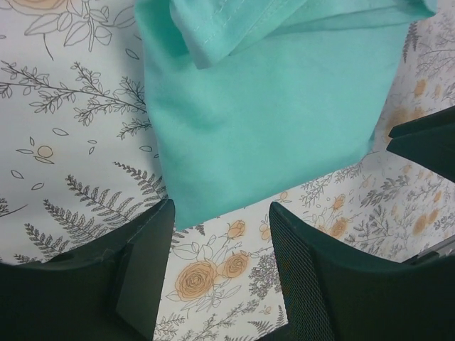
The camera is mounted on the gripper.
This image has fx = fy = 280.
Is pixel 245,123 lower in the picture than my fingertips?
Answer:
no
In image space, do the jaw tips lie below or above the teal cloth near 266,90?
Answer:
below
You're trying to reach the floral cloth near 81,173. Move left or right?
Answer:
left
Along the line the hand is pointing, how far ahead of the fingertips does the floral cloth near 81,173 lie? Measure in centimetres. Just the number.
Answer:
2.8
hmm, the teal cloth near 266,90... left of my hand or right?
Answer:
right
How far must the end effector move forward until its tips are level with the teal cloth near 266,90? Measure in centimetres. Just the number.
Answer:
9.1
